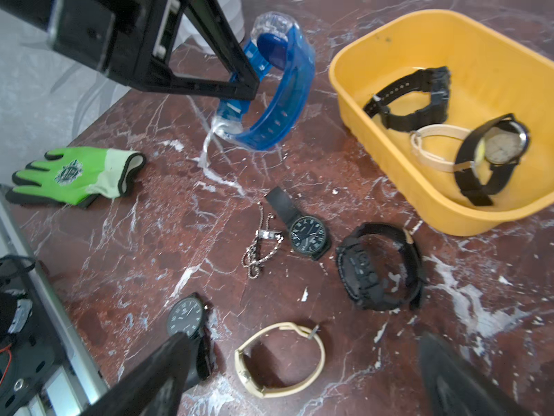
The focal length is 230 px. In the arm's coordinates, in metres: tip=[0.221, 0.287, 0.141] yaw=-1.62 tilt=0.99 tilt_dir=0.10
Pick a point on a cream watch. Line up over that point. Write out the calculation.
Cream watch: pixel (258, 390)
Spot straight below the gripper: (335, 347)
Error right in the picture ≈ -0.061 m
Error up in the picture ≈ -0.028 m
Picture right, in the arm's axes = (cos(yaw), sin(yaw)) = (cos(-1.62), sin(-1.62)) = (-0.049, -0.999)
Picture up, in the arm's axes = (-sin(yaw), cos(yaw)) = (0.999, -0.049)
Move = error right × picture right + error up × picture up = -0.061 × (-0.049, -0.999) + (-0.028) × (0.999, -0.049) = (-0.025, 0.062) m
Goal = tip + move = (0.221, 0.287) + (-0.025, 0.062) = (0.196, 0.349) m
Distance to move = √((-0.025)² + 0.062²) = 0.067 m
Lined up to begin with (within 0.02 m)? 0.067 ≥ 0.02, so no
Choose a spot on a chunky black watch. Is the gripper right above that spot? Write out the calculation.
Chunky black watch: pixel (417, 80)
Spot straight below the gripper: (335, 347)
Error right in the picture ≈ 0.119 m
Error up in the picture ≈ 0.273 m
Picture right, in the arm's axes = (cos(yaw), sin(yaw)) = (cos(-1.62), sin(-1.62)) = (-0.049, -0.999)
Picture up, in the arm's axes = (-sin(yaw), cos(yaw)) = (0.999, -0.049)
Move = error right × picture right + error up × picture up = 0.119 × (-0.049, -0.999) + 0.273 × (0.999, -0.049) = (0.267, -0.132) m
Goal = tip + move = (0.221, 0.287) + (0.267, -0.132) = (0.488, 0.155) m
Distance to move = √(0.267² + (-0.132)²) = 0.298 m
Lined up (within 0.02 m)? 0.298 ≥ 0.02, so no
